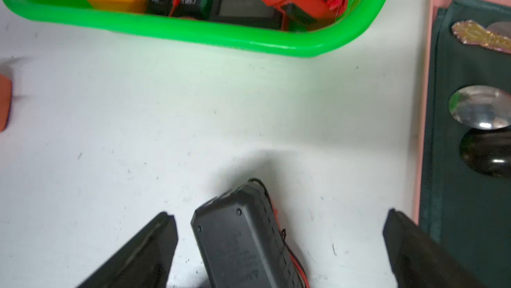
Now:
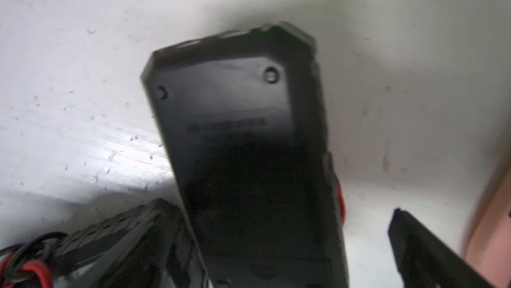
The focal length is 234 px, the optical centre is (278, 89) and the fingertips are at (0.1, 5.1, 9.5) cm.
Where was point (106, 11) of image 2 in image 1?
[173, 189]
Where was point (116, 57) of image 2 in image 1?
[178, 212]
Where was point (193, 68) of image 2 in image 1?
[210, 214]
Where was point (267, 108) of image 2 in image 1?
[240, 227]
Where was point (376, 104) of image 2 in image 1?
[317, 210]
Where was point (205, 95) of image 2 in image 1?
[216, 226]
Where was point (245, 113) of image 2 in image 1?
[232, 231]
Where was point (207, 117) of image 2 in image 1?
[218, 236]
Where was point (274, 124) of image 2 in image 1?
[245, 234]
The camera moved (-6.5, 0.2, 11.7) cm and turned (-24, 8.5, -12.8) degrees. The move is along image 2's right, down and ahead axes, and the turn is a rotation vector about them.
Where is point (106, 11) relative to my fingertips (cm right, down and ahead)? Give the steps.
Same point in image 1: (173, 189)
Lens distortion: small, but non-square pixels can throw off triangulation
Depth by eye ≈ 11.8 cm
Right of the camera ≈ -8.7 cm
Down from the camera ≈ -3.7 cm
Offset = (right, down, depth) - fingertips = (-8.7, -3.7, 11.8) - (0.1, 5.1, 9.5) = (-8.8, -8.8, 2.3) cm
Would closing now pinch that exact spot? no
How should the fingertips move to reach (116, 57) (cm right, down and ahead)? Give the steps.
Same point in image 1: (178, 212)
Lens distortion: small, but non-square pixels can throw off triangulation
Depth by eye ≈ 12.1 cm
Right of the camera = (x - centre x) · depth / focal length = (116 - 278) · 12.1 / 234 = -8.4 cm
Down from the camera = (y - centre y) · depth / focal length = (57 - 89) · 12.1 / 234 = -1.7 cm
Offset = (right, down, depth) - fingertips = (-8.4, -1.7, 12.1) - (0.1, 5.1, 9.5) = (-8.5, -6.8, 2.6) cm
Would closing now pinch that exact spot? no
